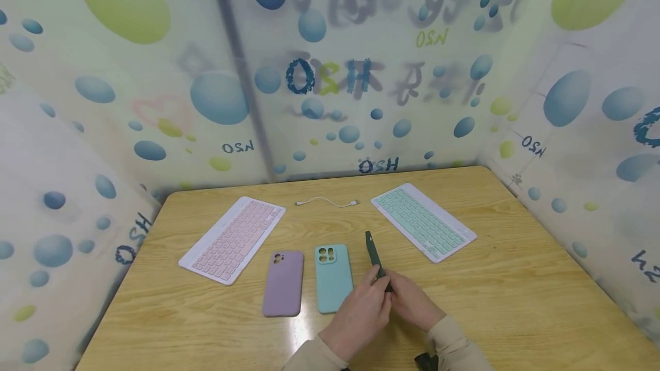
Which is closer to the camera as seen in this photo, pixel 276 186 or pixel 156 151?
pixel 156 151

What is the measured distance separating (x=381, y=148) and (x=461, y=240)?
1.142 feet

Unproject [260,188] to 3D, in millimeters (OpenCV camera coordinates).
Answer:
(-225, 13, 740)

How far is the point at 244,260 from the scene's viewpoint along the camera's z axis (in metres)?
0.554

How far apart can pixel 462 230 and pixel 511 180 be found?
261mm

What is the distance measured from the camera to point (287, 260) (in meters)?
0.551

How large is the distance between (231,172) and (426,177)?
1.950 feet

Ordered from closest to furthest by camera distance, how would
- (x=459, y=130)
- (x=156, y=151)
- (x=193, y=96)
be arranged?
(x=193, y=96) < (x=156, y=151) < (x=459, y=130)

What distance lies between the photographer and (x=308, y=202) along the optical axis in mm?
685

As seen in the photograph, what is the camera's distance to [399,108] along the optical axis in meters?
0.642

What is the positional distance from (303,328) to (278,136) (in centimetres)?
49.4

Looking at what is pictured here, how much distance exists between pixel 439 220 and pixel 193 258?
59.8 cm

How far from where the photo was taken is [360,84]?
1.921ft

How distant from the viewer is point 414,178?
77.8cm

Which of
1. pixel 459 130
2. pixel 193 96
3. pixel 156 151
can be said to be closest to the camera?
pixel 193 96

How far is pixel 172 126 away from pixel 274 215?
1.107ft

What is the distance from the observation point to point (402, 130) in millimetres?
694

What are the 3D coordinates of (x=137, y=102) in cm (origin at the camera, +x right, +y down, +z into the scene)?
(-42.9, -19.9, 53.1)

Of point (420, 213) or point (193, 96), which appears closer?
point (193, 96)

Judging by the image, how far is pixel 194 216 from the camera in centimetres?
64.6

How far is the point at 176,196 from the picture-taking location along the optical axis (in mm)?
711

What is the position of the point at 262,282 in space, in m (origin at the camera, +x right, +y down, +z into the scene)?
(-0.153, 0.227, 0.513)

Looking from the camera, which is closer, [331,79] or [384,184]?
[331,79]
